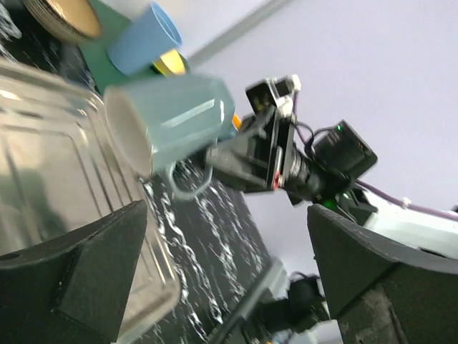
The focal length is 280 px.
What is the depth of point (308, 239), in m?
0.863
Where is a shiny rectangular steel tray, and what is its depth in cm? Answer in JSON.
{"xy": [64, 178], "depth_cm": 32.9}
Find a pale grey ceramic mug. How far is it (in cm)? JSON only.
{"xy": [162, 120], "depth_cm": 22.2}
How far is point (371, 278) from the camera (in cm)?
8.2
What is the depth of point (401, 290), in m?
0.069
